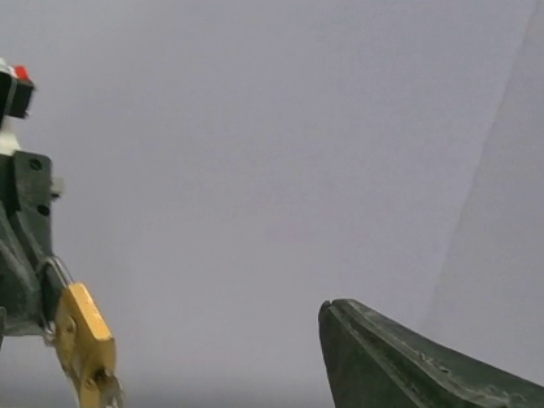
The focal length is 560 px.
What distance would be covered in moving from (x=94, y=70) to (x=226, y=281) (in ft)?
1.10

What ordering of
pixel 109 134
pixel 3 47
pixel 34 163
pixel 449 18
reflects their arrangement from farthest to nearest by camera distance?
pixel 449 18 → pixel 109 134 → pixel 3 47 → pixel 34 163

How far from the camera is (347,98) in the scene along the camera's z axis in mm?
742

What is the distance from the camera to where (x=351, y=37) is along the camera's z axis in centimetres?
71.7

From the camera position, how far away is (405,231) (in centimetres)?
84.1

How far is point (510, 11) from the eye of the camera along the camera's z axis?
2.497 ft

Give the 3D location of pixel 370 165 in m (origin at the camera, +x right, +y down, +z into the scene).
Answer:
(0.126, -0.050, 0.787)

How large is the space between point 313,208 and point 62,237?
0.34 metres

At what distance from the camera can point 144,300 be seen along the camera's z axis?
764mm

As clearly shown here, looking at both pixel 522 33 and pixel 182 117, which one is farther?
pixel 522 33

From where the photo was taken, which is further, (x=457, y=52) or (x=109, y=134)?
(x=457, y=52)

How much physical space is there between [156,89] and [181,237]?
0.20 meters

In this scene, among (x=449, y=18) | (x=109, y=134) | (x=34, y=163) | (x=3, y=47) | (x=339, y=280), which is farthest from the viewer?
(x=339, y=280)

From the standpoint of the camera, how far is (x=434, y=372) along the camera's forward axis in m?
0.10

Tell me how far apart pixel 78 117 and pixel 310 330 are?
0.46m

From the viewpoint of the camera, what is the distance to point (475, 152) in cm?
82.2

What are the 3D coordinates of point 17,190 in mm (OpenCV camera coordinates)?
(-133, -8, 276)

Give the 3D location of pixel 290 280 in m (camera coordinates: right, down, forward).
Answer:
(0.023, 0.110, 0.816)

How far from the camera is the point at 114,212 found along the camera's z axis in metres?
0.71

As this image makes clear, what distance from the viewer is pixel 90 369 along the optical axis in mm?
182

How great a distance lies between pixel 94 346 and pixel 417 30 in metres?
0.66

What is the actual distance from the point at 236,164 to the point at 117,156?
0.15 metres
